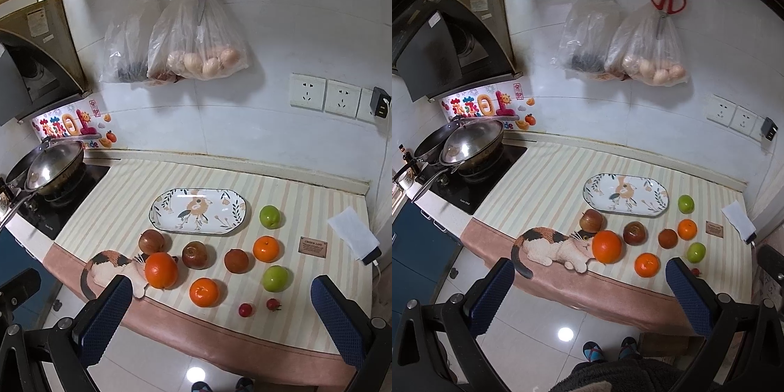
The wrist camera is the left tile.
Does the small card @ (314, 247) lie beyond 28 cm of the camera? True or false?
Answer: true
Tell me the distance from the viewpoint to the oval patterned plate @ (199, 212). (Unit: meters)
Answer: 0.615 m
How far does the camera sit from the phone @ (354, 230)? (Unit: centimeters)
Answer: 45.3 cm
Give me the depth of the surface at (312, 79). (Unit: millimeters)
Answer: 404 mm
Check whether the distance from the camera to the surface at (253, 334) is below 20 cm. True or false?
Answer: false
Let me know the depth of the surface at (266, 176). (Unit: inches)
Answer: 26.7 in
